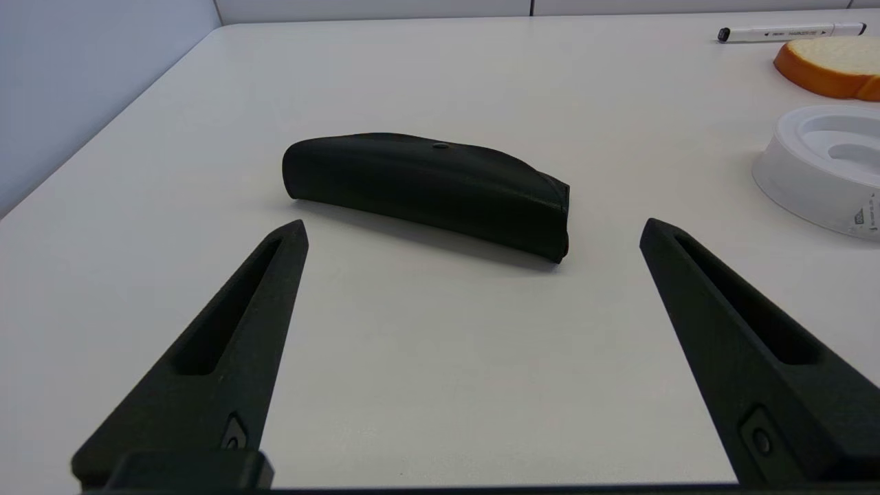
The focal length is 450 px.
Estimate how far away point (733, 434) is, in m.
0.082
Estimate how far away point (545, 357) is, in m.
0.206
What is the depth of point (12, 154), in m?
0.322
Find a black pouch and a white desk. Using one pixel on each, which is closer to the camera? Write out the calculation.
Black pouch: pixel (426, 189), depth ≈ 25.5 cm
White desk: pixel (440, 357), depth ≈ 20.8 cm
Compare the depths: 20.8 < 25.5
Closer: white desk
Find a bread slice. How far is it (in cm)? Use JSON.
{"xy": [828, 64], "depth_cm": 39.5}
